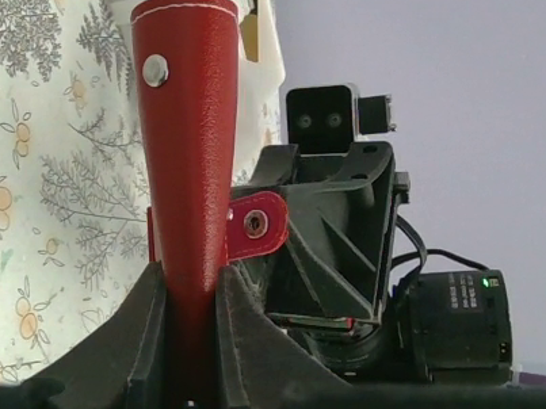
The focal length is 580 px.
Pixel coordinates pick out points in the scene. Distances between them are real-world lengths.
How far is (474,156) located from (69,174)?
65.0cm

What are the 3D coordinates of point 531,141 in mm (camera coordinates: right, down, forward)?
(338, -83, 813)

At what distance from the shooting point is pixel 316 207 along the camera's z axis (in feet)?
0.79

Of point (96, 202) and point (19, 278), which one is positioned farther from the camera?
point (96, 202)

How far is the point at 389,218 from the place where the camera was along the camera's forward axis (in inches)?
12.11

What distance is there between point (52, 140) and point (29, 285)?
7.6 centimetres

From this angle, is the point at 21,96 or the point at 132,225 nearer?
the point at 21,96

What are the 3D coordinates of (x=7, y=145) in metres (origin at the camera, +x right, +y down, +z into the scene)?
(-0.122, -0.027, 0.253)

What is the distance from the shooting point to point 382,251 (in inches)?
11.63

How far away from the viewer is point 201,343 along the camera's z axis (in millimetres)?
117

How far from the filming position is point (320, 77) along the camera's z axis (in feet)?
2.91

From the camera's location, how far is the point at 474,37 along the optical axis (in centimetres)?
84.7

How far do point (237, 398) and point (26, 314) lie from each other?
0.725 ft

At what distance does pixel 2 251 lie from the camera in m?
0.24

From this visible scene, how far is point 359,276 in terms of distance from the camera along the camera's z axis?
0.27 m

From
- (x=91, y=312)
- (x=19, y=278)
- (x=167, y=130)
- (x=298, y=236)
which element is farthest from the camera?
(x=91, y=312)

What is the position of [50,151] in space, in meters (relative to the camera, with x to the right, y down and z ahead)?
(-0.114, -0.027, 0.286)

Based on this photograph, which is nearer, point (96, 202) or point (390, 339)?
point (96, 202)

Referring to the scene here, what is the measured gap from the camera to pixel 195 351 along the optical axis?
0.382ft

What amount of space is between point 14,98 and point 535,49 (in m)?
0.76

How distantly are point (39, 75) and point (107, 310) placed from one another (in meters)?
0.14

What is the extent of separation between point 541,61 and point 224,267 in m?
0.81

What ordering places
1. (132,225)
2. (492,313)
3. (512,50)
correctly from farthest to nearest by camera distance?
(512,50), (132,225), (492,313)
